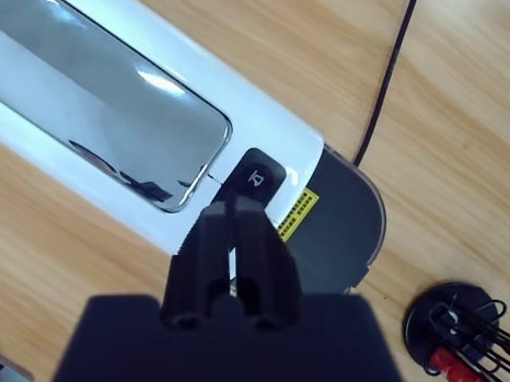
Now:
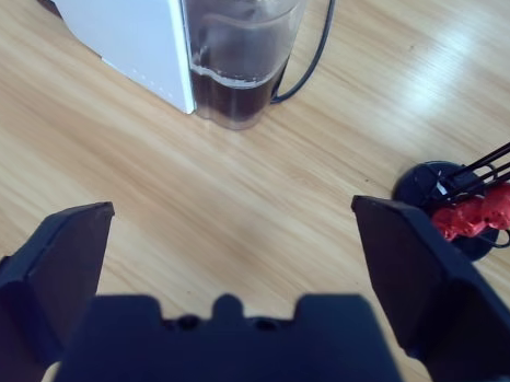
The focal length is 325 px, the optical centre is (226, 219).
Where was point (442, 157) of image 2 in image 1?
[463, 274]
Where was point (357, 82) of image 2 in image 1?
[394, 193]
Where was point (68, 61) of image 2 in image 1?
hidden
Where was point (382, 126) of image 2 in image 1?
[410, 242]
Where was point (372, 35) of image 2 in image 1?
[422, 131]
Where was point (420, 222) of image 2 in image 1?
on the gripper
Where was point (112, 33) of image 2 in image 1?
hidden
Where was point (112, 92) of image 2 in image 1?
hidden
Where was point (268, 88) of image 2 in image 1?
hidden
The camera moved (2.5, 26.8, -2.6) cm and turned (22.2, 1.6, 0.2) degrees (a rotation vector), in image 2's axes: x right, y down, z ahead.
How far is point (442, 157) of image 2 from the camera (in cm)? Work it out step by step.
In image 1: (463, 274)
Lens distortion: small
Without the rotation = (463, 274) rotated by (-22.2, -1.6, -0.2) degrees = (485, 417)
Parallax in y = 417 - 157 = 260 px
Pixels from centre = 417 - 219 = 198 px
Depth = (focal length × move down - pixels from centre × move ahead) / parallax = (325 × 26.8 - 198 × (-2.6)) / 260 = (8710 - (-514.8)) / 260 = 9224.8 / 260 = 35.5 cm
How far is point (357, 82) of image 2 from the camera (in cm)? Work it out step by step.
In image 1: (394, 193)
Lens distortion: small
Without the rotation = (394, 193) rotated by (-22.2, -1.6, -0.2) degrees = (390, 321)
Parallax in y = 321 - 82 = 239 px
Pixels from centre = 321 - 219 = 102 px
Depth = (focal length × move down - pixels from centre × move ahead) / parallax = (325 × 26.8 - 102 × (-2.6)) / 239 = (8710 - (-265.2)) / 239 = 8975.2 / 239 = 37.6 cm
